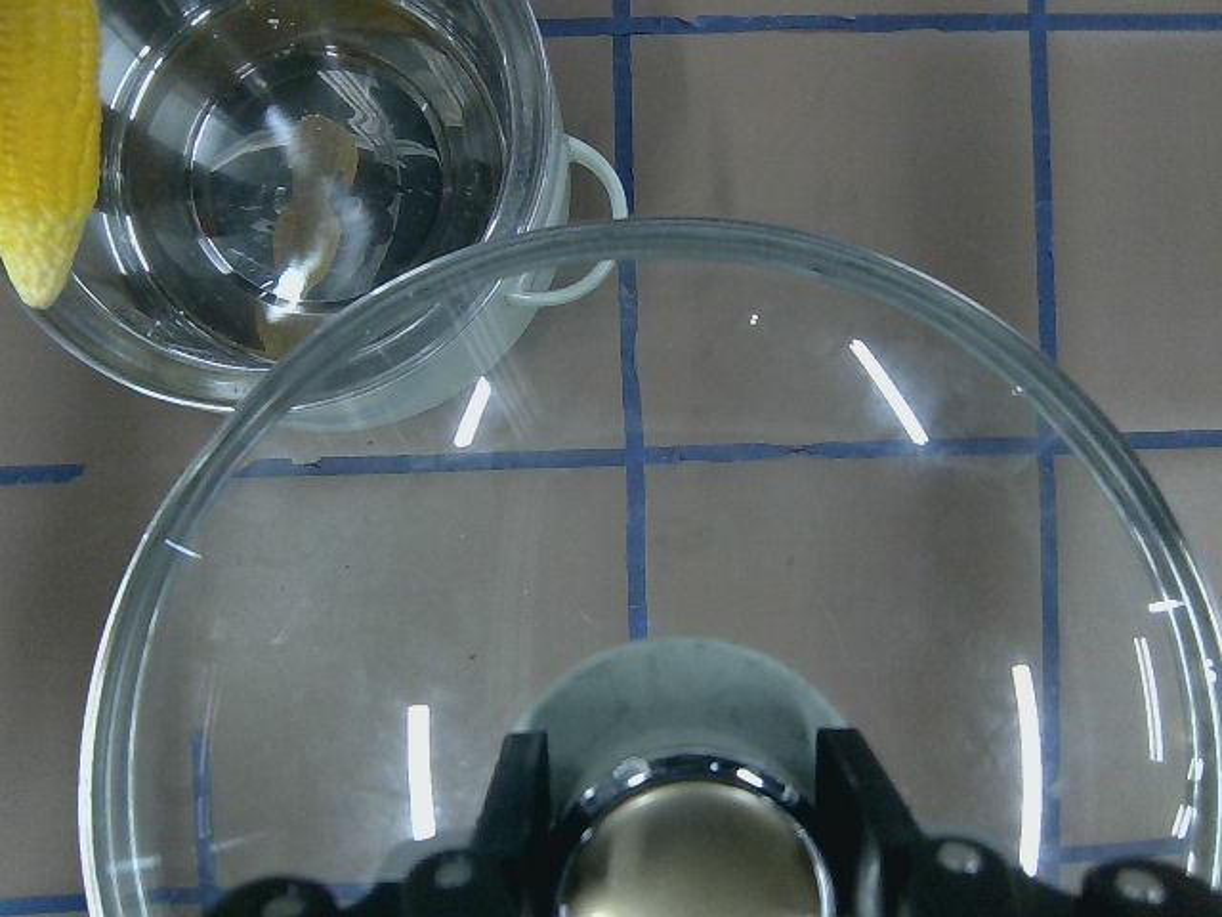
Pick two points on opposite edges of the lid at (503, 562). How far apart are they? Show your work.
True size ≈ 23.8 cm
Edge pixels: (129, 574), (1182, 543)
Size in pixels = √((1182 − 129)² + (574 − 543)²) = 1053 px
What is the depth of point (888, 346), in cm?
50.6
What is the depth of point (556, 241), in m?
0.21
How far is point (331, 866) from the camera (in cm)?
49.9
